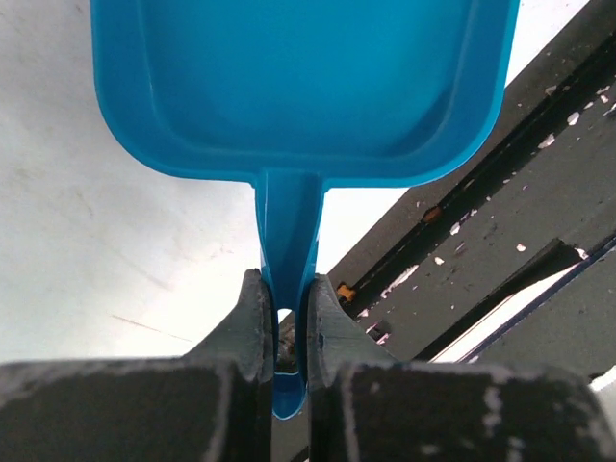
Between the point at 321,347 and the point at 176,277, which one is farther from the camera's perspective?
the point at 176,277

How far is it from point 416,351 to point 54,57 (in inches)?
8.86

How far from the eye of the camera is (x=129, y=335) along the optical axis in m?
0.231

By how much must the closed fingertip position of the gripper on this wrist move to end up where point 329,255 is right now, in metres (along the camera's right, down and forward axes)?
(0.015, -0.006, 0.057)

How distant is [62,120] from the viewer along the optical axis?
188mm

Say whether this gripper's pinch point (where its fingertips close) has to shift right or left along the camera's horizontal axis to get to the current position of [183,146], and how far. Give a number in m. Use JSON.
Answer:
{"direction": "left", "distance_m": 0.036}

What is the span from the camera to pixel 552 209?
0.626 feet

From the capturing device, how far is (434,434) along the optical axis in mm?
32

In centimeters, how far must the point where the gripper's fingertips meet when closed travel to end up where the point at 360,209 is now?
6.3

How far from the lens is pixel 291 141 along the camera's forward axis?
13.6 centimetres

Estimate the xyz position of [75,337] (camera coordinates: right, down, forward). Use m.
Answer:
(-0.133, 0.061, 0.233)

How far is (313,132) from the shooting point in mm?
136

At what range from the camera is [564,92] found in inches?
7.00

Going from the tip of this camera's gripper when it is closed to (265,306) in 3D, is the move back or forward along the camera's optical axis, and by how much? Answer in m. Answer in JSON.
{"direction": "back", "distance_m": 0.041}

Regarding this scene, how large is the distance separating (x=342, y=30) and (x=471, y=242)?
0.119 m

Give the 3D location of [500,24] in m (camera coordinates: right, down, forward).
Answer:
(0.056, -0.061, 0.121)

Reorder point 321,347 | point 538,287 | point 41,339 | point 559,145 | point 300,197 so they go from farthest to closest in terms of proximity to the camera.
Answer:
point 41,339 > point 538,287 > point 559,145 > point 300,197 > point 321,347

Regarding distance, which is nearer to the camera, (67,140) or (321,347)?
(321,347)

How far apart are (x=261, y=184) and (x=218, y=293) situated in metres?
0.112

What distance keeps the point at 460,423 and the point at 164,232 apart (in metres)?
0.194

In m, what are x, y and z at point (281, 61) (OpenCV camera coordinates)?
(-0.008, -0.054, 0.130)

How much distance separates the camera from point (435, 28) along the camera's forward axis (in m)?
0.129

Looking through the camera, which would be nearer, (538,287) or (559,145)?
(559,145)

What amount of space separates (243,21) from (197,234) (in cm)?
10.9

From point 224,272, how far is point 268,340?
128 mm

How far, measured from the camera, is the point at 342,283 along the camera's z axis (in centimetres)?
21.8

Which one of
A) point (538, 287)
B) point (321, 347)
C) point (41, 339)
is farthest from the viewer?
point (41, 339)
